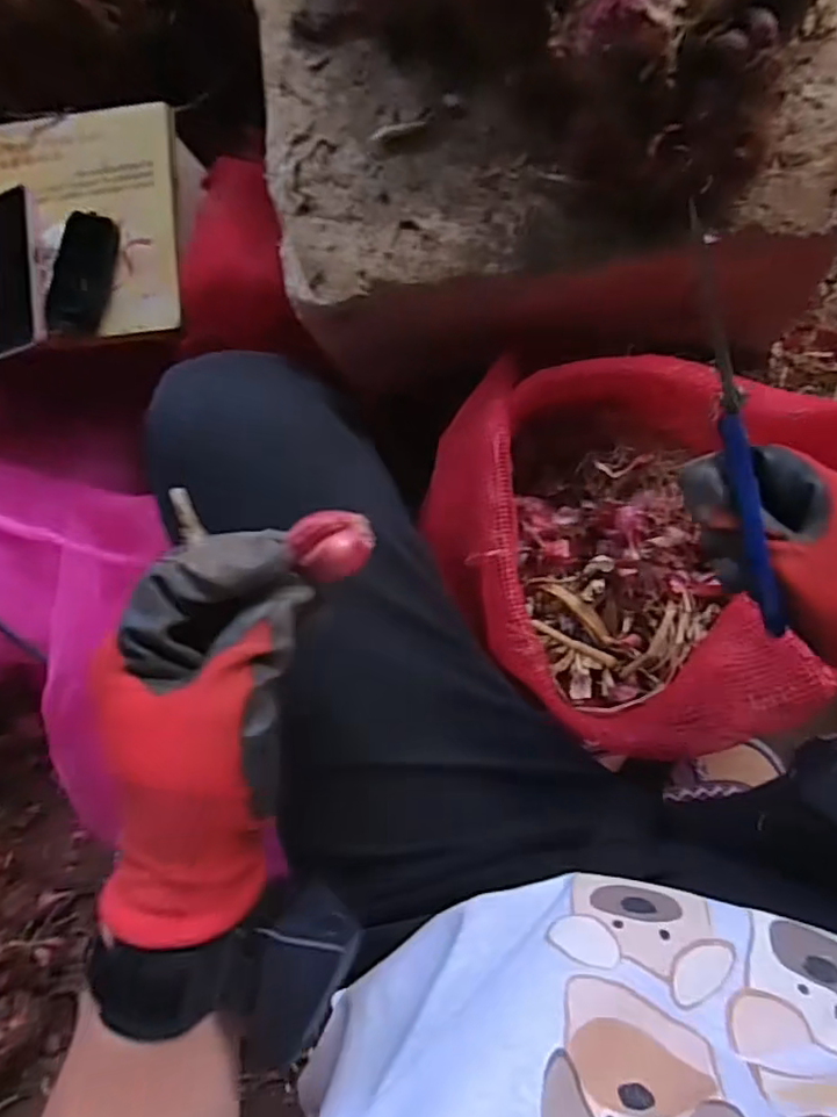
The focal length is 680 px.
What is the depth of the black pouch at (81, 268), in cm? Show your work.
Edges: (97, 213), (67, 340)
True span ≈ 12.8 cm
Span in the image = √((97 − 67)² + (340 − 213)²) = 130 px
Depth = focal length × true span ÷ span in the image = 680 × 12.8 ÷ 130 = 67.0 cm
